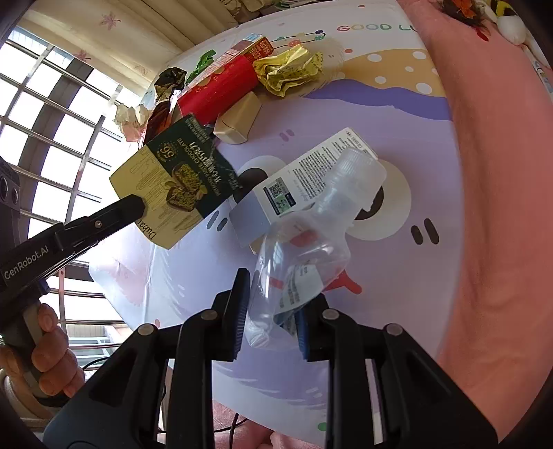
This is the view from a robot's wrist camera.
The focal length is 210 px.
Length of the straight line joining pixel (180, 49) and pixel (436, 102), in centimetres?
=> 68.1 centimetres
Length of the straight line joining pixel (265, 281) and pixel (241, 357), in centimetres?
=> 12.0 centimetres
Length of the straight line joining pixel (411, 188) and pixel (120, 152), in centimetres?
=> 59.7 centimetres
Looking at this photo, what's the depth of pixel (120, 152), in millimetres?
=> 429 millimetres
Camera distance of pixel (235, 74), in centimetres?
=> 18.2 centimetres
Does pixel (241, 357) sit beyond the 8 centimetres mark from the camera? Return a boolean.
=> true
